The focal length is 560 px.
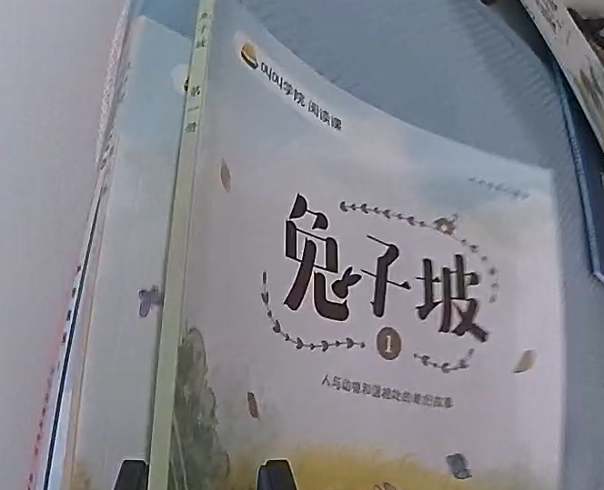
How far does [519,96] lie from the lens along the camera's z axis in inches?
13.60

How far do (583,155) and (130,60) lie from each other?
351mm

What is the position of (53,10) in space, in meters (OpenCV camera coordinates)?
(-0.079, -0.083, 0.166)

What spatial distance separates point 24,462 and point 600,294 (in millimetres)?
383

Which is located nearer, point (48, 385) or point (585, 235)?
point (48, 385)

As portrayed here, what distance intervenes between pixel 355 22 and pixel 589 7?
0.43m

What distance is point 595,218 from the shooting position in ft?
1.23

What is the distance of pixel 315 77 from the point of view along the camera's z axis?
8.44 inches

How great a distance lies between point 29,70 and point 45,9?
0.03 m

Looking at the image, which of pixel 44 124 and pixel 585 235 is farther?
pixel 585 235

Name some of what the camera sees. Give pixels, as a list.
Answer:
- illustrated book [347, 290]

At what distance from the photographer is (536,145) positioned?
0.34 meters

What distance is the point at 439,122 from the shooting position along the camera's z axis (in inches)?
10.54

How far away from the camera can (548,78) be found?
1.307 feet

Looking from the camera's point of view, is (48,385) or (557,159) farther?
(557,159)

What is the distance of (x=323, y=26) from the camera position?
0.23 meters

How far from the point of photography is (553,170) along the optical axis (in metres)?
0.35

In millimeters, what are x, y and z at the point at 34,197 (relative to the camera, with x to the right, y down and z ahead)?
(-76, -16, 148)
